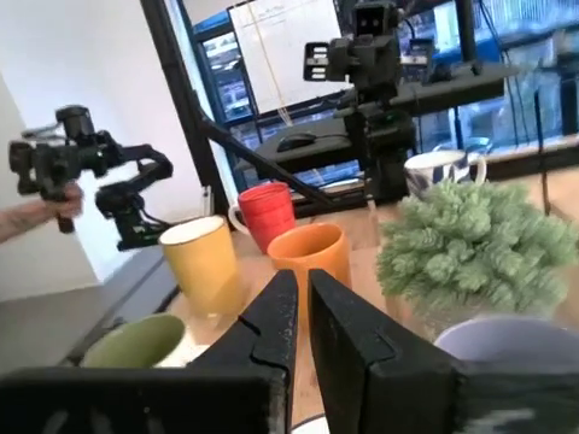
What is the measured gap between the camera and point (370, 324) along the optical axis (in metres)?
0.072

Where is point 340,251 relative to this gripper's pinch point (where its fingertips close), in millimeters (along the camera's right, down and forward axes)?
(49, 17, 303)

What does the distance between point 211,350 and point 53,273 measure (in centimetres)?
351.3

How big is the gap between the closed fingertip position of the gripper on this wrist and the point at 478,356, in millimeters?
188

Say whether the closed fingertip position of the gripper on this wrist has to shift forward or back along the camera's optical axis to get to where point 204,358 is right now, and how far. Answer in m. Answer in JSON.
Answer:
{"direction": "back", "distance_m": 0.051}

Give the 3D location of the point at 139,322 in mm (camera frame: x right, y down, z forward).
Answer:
(-147, 103, 373)

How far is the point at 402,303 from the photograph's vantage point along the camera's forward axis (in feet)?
1.466

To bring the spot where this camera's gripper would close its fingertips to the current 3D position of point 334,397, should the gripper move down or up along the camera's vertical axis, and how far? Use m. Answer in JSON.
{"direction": "down", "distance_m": 0.017}

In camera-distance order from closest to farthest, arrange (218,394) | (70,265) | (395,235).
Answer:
(218,394) → (395,235) → (70,265)

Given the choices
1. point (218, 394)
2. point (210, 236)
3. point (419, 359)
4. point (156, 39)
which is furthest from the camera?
point (156, 39)

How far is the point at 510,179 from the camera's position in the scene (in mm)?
701

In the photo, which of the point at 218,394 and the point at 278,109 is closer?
the point at 218,394

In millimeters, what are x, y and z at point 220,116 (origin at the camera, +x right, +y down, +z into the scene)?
(-661, -953, 3668)

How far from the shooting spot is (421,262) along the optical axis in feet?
1.058

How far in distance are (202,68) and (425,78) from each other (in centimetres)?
333.8

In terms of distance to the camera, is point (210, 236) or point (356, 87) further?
point (356, 87)

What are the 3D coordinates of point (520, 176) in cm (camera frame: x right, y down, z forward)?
(39.7, -7.0, 69.6)

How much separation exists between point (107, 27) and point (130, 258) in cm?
197.7

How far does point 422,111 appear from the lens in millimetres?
1006

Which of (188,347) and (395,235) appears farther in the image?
(395,235)

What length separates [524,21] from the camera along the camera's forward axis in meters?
2.976

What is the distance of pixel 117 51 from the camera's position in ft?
10.548

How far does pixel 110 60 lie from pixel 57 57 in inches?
20.58

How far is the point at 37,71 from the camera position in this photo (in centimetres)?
263.0

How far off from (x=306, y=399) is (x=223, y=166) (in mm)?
567

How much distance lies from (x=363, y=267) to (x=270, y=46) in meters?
3.045

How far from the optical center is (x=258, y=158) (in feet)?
2.563
